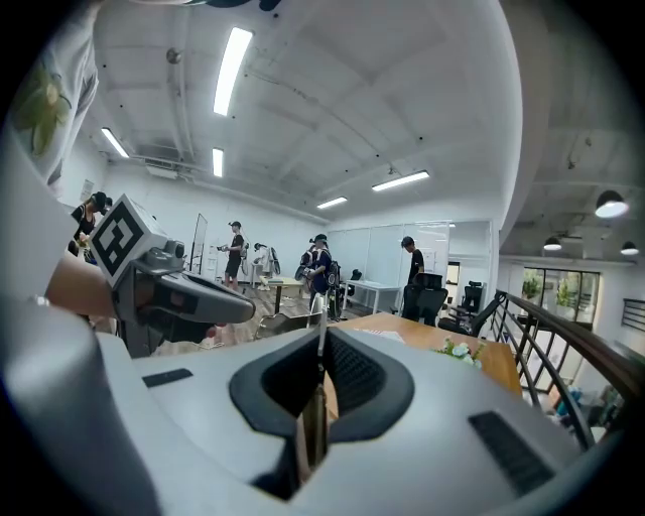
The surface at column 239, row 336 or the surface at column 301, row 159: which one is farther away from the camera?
surface at column 301, row 159
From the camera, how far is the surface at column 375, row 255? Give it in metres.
4.12
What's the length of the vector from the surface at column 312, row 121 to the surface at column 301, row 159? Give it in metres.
1.30
